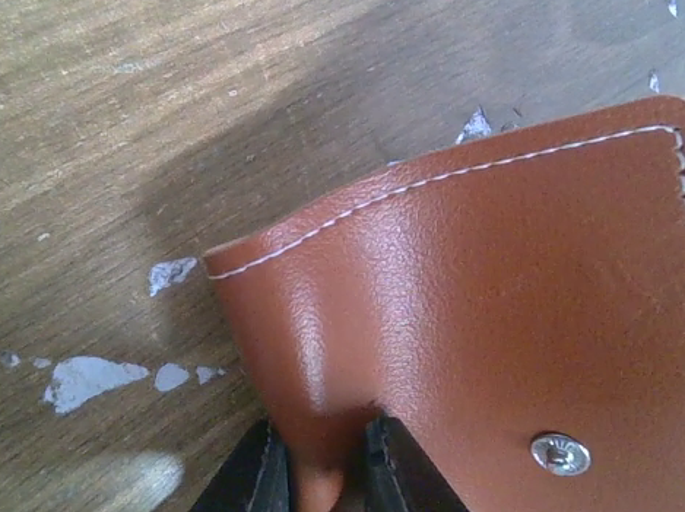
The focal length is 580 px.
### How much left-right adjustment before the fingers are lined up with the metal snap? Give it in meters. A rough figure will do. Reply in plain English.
Around 0.04m right.

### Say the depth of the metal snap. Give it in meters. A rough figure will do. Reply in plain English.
0.09m from the camera.

